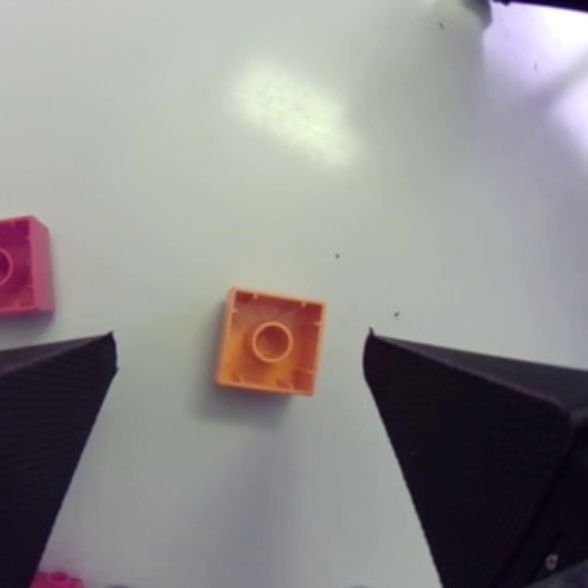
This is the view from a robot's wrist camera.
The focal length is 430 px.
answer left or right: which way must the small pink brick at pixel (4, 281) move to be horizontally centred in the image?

Right

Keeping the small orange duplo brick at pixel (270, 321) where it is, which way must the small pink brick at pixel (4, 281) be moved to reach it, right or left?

Right

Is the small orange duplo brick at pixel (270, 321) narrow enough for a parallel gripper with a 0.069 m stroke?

Yes

